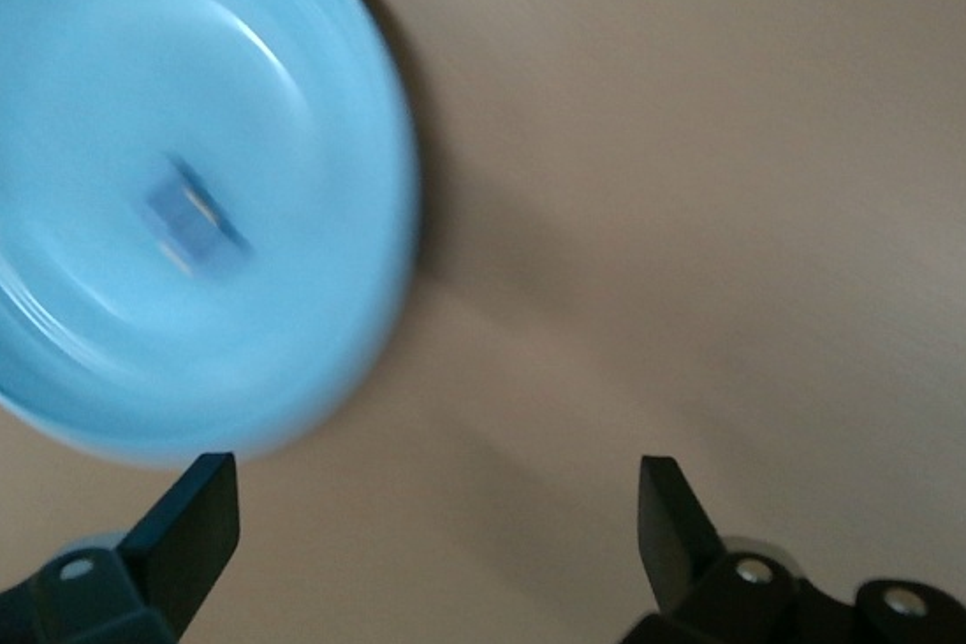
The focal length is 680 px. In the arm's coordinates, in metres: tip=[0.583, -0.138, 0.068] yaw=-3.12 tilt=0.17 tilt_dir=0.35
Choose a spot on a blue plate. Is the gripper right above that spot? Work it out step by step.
Blue plate: pixel (164, 153)
Where the gripper would land: (484, 385)
Error right in the picture ~ -0.110 m
Error up in the picture ~ 0.081 m
Picture right, in the arm's axes = (cos(yaw), sin(yaw)) = (cos(-3.12), sin(-3.12)) = (-1.000, -0.022)
Picture up, in the arm's axes = (-sin(yaw), cos(yaw)) = (0.022, -1.000)
Move = error right * picture right + error up * picture up = -0.110 * (-1.000, -0.022) + 0.081 * (0.022, -1.000) = (0.112, -0.079) m
New position = tip + move = (0.583, -0.138) + (0.112, -0.079) = (0.695, -0.217) m
Length of the move = sqrt(0.112**2 + (-0.079)**2) = 0.137 m
Lined up (within 0.02 m)? 0.137 >= 0.02, so no
